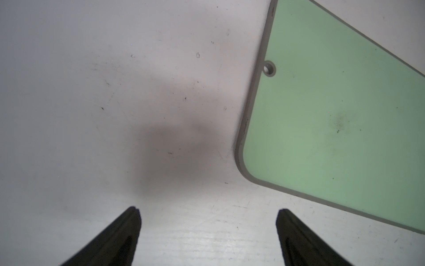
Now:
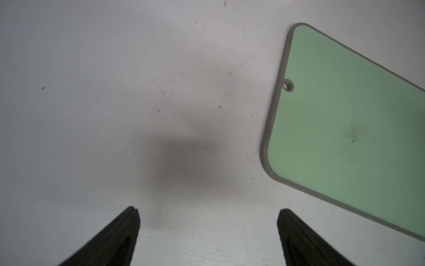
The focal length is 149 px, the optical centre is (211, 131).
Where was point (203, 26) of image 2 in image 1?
out of view
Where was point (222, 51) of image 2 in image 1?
[187, 25]
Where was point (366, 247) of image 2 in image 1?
[343, 239]
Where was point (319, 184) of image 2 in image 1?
[300, 182]
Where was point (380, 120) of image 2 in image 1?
[367, 105]
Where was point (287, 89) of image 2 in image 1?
[268, 73]
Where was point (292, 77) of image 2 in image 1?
[274, 57]
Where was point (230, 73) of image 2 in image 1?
[197, 54]
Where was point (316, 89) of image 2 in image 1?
[302, 72]
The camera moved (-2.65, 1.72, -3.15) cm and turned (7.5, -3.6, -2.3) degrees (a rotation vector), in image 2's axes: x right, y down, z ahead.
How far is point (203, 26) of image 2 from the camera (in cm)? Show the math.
Same point in image 1: out of view, so can't triangulate
Depth by eye ~ 20.6 cm
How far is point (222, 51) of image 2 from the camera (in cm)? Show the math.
Same point in image 1: (187, 25)
Lens distortion: small, but non-square pixels can throw off triangulation
Depth by eye ~ 20.3 cm
